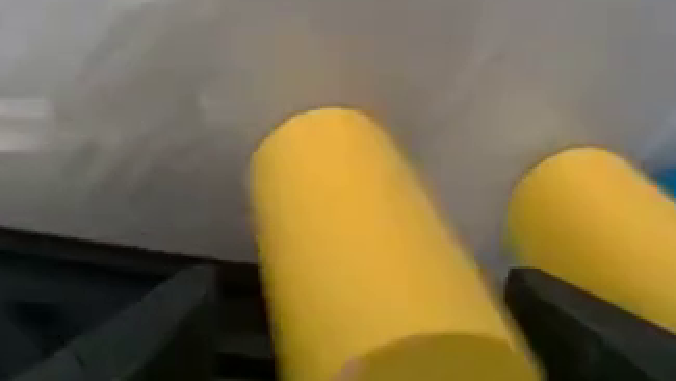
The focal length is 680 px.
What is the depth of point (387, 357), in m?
0.080
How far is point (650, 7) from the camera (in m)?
0.125
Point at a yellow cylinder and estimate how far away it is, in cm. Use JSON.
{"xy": [390, 313], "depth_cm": 8.2}
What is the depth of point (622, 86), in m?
0.133
